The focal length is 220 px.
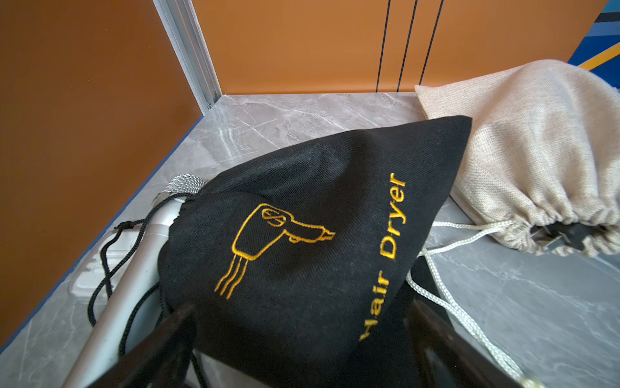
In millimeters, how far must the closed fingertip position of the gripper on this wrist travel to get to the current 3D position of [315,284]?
15

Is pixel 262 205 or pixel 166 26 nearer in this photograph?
pixel 262 205

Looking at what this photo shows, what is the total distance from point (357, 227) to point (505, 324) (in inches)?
4.98

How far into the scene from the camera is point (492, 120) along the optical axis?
192mm

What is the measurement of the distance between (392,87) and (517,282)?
1.125 feet

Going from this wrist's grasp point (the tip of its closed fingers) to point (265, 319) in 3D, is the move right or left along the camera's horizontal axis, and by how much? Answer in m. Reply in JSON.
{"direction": "left", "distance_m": 0.018}

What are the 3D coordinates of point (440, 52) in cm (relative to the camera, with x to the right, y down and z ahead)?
(22.5, -21.1, 35.4)

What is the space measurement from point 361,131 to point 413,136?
37 millimetres

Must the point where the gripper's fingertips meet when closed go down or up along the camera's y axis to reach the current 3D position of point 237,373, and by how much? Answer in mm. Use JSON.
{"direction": "down", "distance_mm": 60}

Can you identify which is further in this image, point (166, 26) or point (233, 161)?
point (166, 26)

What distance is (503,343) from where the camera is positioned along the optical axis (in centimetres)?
13.8

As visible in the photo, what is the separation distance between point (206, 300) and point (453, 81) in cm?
47.2

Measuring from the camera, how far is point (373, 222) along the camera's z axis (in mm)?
120

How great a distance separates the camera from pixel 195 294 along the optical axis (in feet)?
0.405

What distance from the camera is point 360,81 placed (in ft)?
1.330

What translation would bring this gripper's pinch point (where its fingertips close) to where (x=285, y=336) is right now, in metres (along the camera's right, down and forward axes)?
(-0.008, 0.012, 0.005)

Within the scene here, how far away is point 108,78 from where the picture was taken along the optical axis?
27.8 cm

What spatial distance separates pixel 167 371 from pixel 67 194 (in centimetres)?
27.5

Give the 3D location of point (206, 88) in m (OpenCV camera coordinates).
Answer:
(-0.192, -0.190, 0.430)

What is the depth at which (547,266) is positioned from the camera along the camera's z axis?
16.7 cm

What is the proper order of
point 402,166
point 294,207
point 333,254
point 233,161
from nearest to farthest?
1. point 333,254
2. point 402,166
3. point 294,207
4. point 233,161

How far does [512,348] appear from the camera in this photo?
0.136 metres

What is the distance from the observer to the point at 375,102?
0.349 meters

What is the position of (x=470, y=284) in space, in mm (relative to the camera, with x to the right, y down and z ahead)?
(126, 66, 163)

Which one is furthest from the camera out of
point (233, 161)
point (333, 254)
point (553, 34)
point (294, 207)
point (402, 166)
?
point (553, 34)

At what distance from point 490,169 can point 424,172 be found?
85 mm

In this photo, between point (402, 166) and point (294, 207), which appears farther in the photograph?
point (294, 207)
